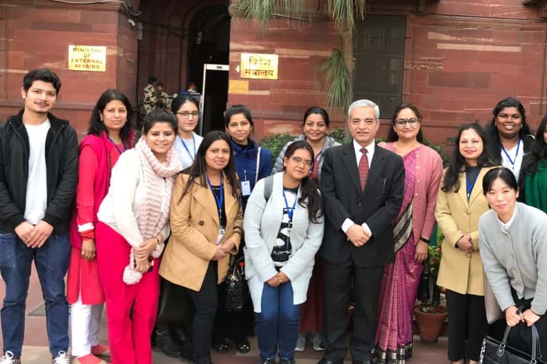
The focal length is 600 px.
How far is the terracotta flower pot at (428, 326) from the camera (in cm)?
460.5
